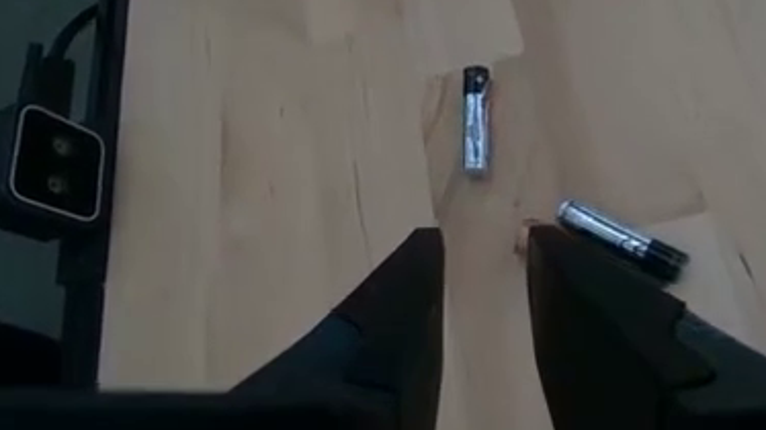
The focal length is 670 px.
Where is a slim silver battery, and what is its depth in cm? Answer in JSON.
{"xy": [478, 74], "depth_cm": 25.6}
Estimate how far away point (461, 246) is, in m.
0.239
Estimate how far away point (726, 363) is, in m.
0.061
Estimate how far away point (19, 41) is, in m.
0.362
